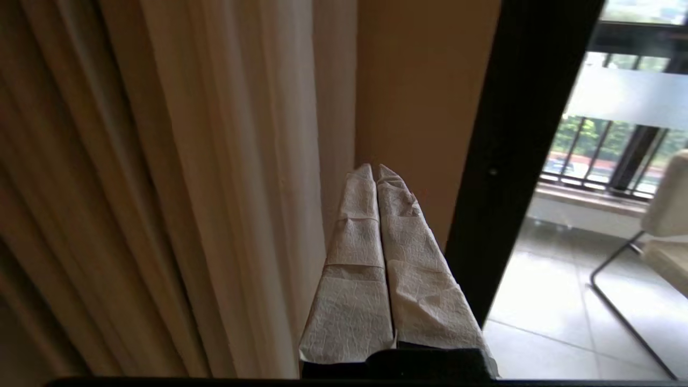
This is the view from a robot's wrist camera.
camera range to the spot at pixel (616, 213) (inches) = 72.1
estimated depth of the spot at pixel (135, 149) (inches) = 17.8
the spot at pixel (287, 132) camera range (inches) = 15.0
